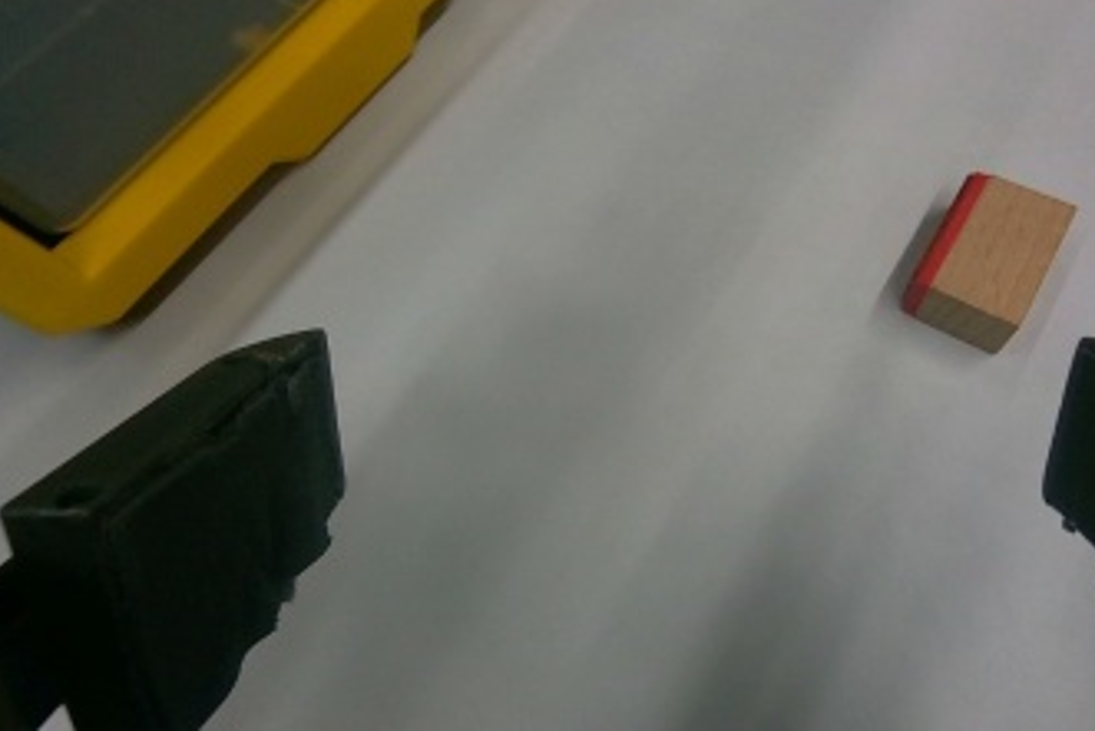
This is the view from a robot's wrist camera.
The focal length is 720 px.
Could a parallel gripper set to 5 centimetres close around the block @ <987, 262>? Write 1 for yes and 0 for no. 1
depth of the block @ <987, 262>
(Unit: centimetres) 15.8 centimetres
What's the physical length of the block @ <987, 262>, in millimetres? 38 millimetres
